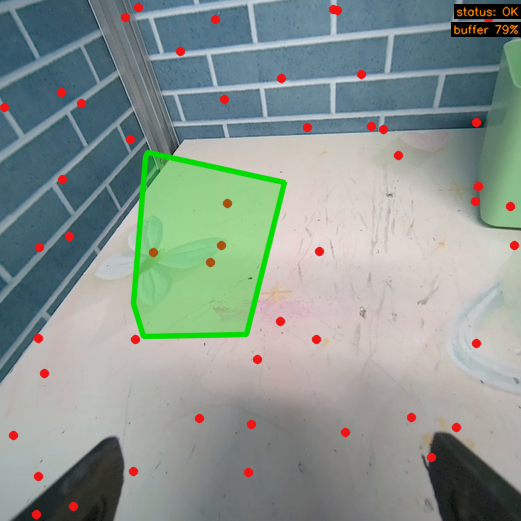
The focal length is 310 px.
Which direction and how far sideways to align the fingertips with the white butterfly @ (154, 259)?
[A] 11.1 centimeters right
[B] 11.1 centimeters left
B
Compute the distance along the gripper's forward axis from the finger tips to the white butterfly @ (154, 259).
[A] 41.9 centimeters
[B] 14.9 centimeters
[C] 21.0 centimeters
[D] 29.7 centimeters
C
